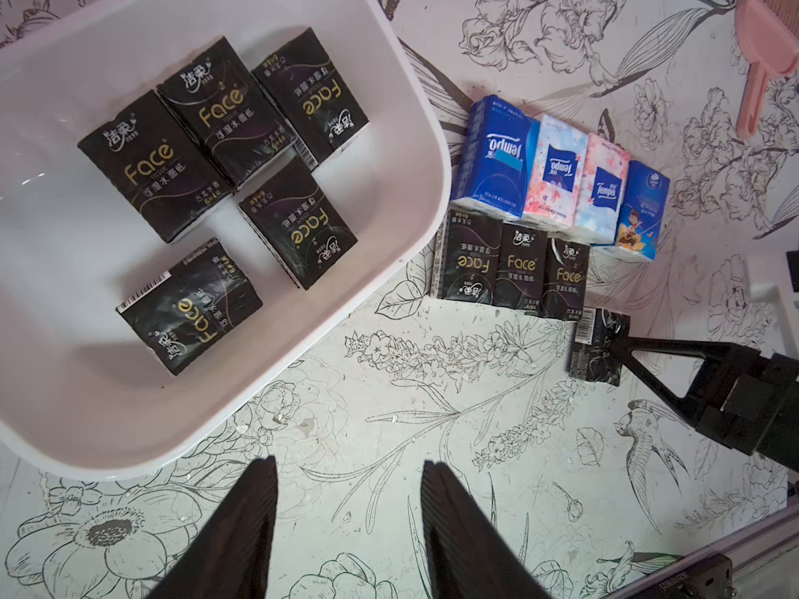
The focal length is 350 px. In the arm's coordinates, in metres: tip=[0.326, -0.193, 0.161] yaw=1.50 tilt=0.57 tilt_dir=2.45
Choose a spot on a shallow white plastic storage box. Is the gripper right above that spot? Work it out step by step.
Shallow white plastic storage box: pixel (15, 247)
Spot straight below the gripper: (275, 360)
Error right in the image ~ -0.136 m
Error up in the image ~ 0.069 m
Image right, in the arm's axes = (cos(yaw), sin(yaw)) = (cos(1.50), sin(1.50)) = (0.071, 0.997)
Image up, in the arm's axes = (-sin(yaw), cos(yaw)) = (-0.997, 0.071)
Move = error right * image right + error up * image up = -0.136 * (0.071, 0.997) + 0.069 * (-0.997, 0.071) = (-0.078, -0.131) m
New position = tip + move = (0.326, -0.193) + (-0.078, -0.131) = (0.248, -0.324) m
Distance to move = sqrt((-0.078)**2 + (-0.131)**2) = 0.152 m
Lined up (within 0.02 m)? 0.152 >= 0.02, so no
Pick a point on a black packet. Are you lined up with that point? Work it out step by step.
Black packet: pixel (142, 151)
Spot straight below the gripper: (275, 360)
Error right in the image ~ -0.071 m
Error up in the image ~ 0.115 m
Image right, in the arm's axes = (cos(yaw), sin(yaw)) = (cos(1.50), sin(1.50)) = (0.071, 0.997)
Image up, in the arm's axes = (-sin(yaw), cos(yaw)) = (-0.997, 0.071)
Move = error right * image right + error up * image up = -0.071 * (0.071, 0.997) + 0.115 * (-0.997, 0.071) = (-0.120, -0.063) m
New position = tip + move = (0.326, -0.193) + (-0.120, -0.063) = (0.206, -0.256) m
Distance to move = sqrt((-0.120)**2 + (-0.063)**2) = 0.136 m
Lined up (within 0.02 m)? 0.136 >= 0.02, so no
